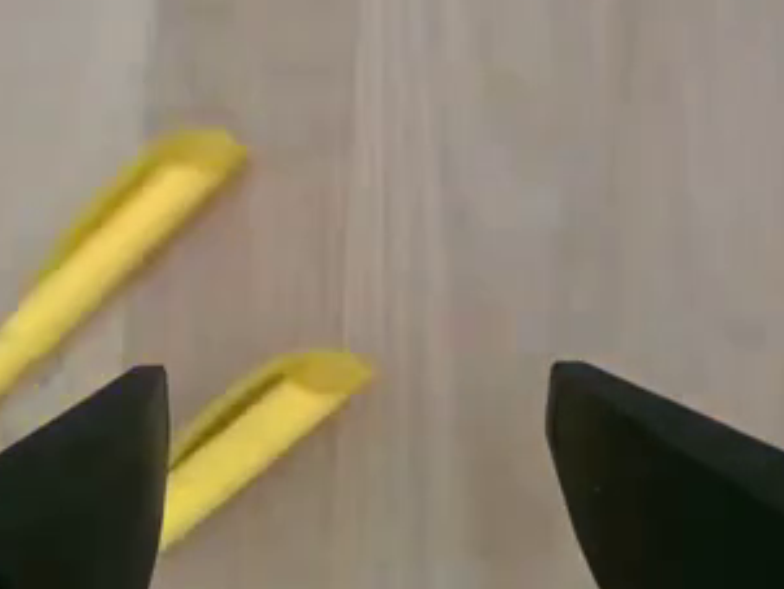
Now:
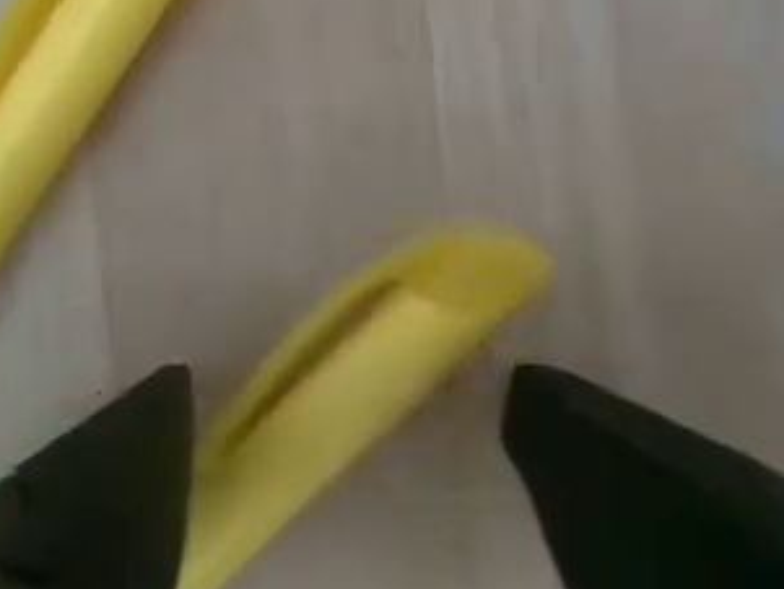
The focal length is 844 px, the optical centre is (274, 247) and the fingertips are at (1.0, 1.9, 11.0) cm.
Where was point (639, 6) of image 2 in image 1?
[467, 258]
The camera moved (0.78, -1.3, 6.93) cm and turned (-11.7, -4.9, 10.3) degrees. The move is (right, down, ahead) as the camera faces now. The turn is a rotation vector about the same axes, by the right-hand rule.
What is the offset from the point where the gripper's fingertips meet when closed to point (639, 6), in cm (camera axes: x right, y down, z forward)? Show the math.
Match in image 1: (467, 258)
Lens distortion: small
Without the rotation = (467, 258) rotated by (11.7, 4.9, -10.3) degrees = (533, 39)
Parallax in x = 533 − 639 = -106 px
Pixels from centre = 533 − 274 = 259 px
Depth = (focal length × move right − pixels from centre × move ahead) ÷ parallax = (844 × 0.78 − 259 × 6.93) ÷ (-106) = (658.32 − 1794.87) ÷ (-106) = -1136.55 ÷ (-106) = 10.7 cm
Right of the camera = (x − centre x) × depth ÷ focal length = (639 − 274) × 10.7 ÷ 844 = 4.6 cm
Down from the camera = (y − centre y) × depth ÷ focal length = (6 − 247) × 10.7 ÷ 844 = -3.1 cm
From the fingertips = (right, down, depth) − fingertips = (4.6, -3.1, 10.7) − (1.0, 1.9, 11.0) = (3.6, -5.0, -0.3) cm
Between the fingers? no
